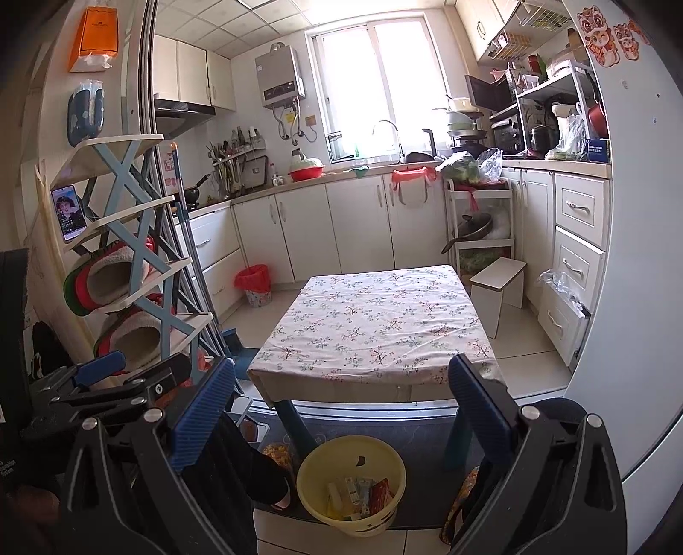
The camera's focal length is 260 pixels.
(1) Can you tell if the yellow bin at pixel <351, 487> is closer to the camera than point <474, 349>? Reply YES or NO.
Solution: NO
(2) Distance of point <501, 136> from the lens? No need to be exact.
Solution: about 1.4 m
(3) Say the depth of point <229, 267>. No need to be exact.
Solution: about 1.7 m
(4) From the camera's point of view, which is nearer: point <550, 377> or point <486, 233>?
Solution: point <550, 377>
(5) Distance of point <210, 273> from the lens? No need to be exact.
Solution: about 1.5 m
